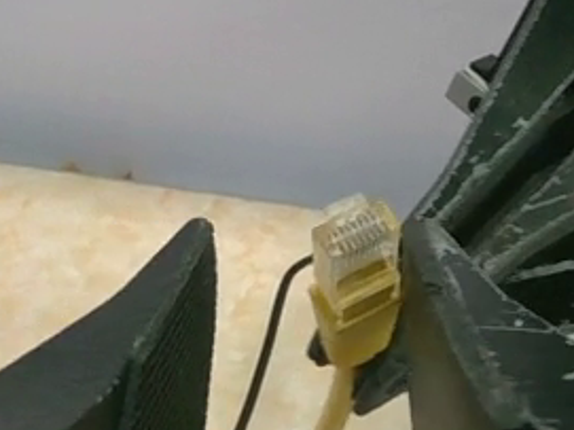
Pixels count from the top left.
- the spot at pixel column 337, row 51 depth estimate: 0.846 m
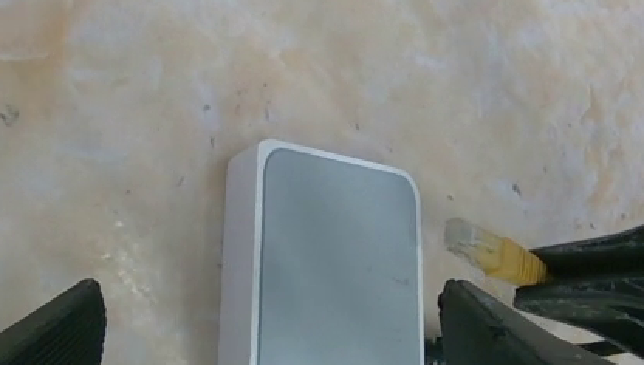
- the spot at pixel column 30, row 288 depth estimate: 0.186 m
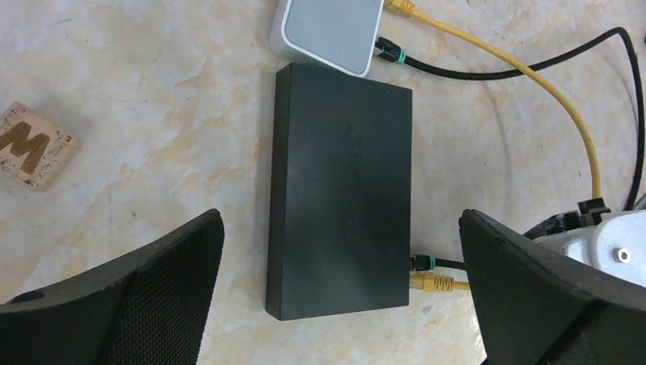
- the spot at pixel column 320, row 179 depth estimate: 0.261 m
